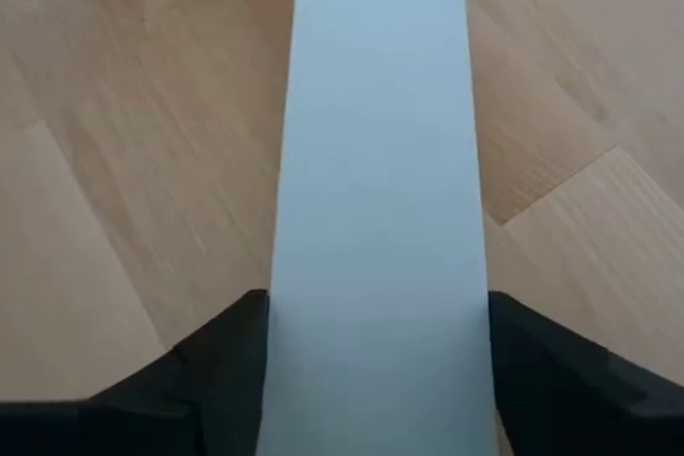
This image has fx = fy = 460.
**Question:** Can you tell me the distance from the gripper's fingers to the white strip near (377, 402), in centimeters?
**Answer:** 2.1 cm

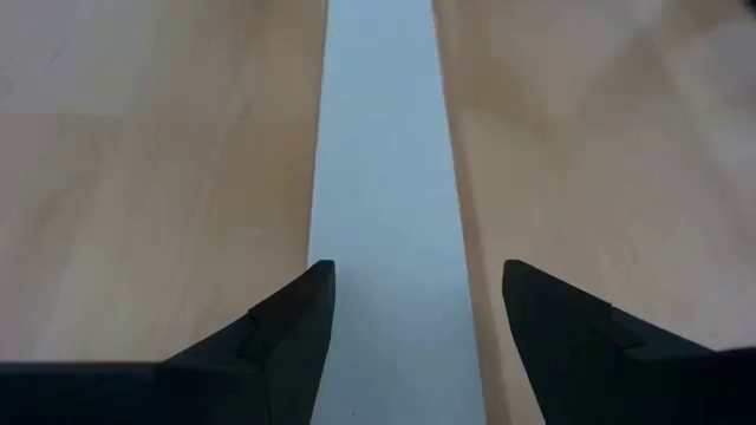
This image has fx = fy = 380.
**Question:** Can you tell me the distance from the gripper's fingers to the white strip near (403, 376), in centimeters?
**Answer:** 2.6 cm

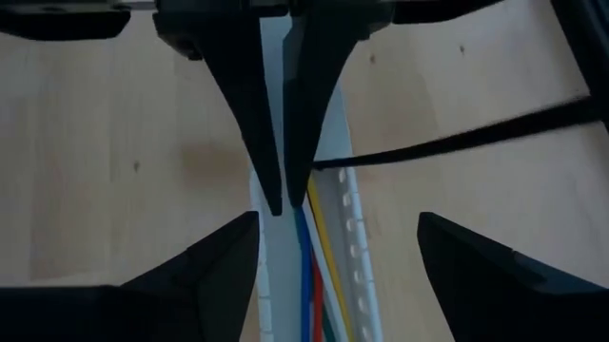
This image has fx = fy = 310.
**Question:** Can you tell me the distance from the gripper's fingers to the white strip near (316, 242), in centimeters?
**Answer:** 7.8 cm

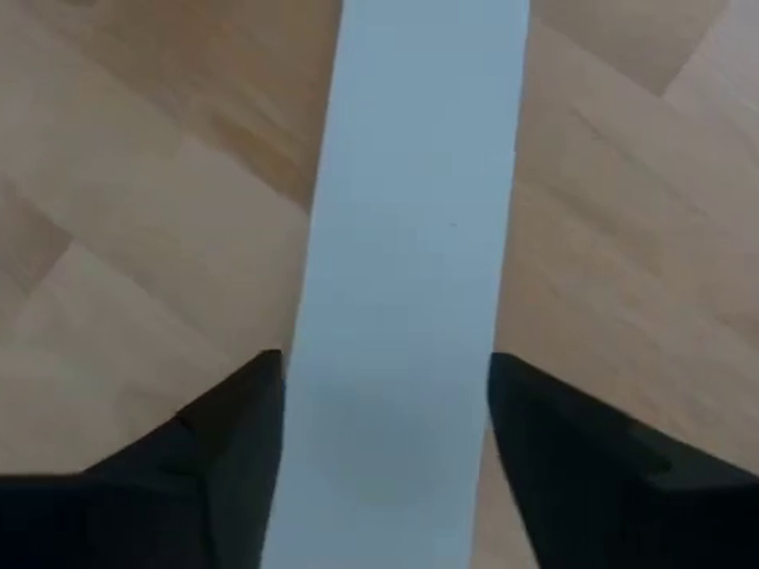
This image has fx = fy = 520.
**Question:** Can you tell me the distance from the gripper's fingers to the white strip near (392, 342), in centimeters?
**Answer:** 2.7 cm

